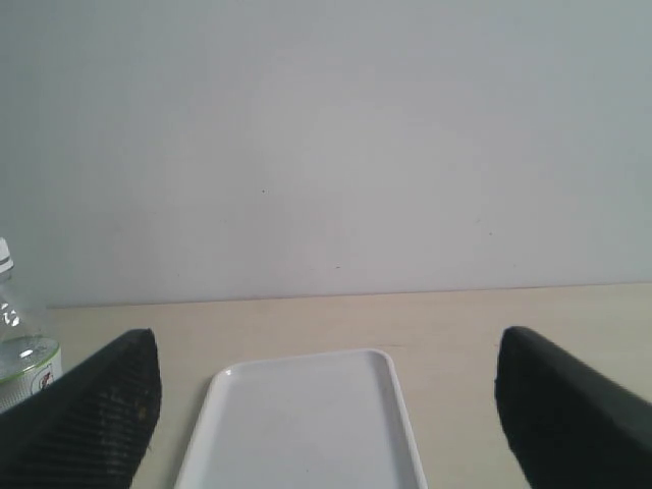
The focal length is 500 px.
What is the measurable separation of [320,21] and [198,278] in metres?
0.392

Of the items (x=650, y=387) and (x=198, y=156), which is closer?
(x=650, y=387)

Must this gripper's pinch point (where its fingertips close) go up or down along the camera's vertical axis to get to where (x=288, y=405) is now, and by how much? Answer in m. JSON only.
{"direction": "down", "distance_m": 0.143}

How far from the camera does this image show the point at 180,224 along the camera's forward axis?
27.61 inches

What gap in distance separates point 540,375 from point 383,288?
0.622 meters

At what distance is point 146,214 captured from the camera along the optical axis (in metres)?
0.700

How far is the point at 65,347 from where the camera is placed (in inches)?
25.95

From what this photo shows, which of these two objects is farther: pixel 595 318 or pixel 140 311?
pixel 140 311

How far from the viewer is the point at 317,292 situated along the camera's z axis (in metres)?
0.725

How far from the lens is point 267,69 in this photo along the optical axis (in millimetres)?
606

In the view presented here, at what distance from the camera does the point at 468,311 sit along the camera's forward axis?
0.639m

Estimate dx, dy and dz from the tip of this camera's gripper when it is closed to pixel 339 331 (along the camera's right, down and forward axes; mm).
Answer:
(17, 99, 502)

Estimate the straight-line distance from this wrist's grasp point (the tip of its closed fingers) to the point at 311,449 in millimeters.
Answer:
351

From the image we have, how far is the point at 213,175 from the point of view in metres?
0.668

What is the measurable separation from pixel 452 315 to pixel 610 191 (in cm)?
24.7

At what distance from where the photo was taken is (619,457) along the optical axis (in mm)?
73

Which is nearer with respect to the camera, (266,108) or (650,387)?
(650,387)

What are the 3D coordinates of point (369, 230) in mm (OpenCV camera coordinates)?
(60, 8, 678)

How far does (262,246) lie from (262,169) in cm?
11.2

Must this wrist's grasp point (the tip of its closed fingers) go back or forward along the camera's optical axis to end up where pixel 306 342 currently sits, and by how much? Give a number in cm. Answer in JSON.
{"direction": "forward", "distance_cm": 48.7}

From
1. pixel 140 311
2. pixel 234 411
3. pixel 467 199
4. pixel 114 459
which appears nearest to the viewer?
pixel 114 459

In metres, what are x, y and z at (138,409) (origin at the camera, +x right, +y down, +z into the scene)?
(-0.038, 0.037, 0.102)

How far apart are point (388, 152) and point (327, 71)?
124 millimetres

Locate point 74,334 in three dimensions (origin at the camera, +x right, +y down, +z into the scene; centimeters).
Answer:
(-34.1, 15.0, 69.2)

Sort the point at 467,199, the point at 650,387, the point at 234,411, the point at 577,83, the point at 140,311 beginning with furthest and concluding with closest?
the point at 140,311
the point at 467,199
the point at 577,83
the point at 650,387
the point at 234,411

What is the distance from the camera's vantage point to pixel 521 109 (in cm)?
59.7

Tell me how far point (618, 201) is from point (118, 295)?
0.701 meters
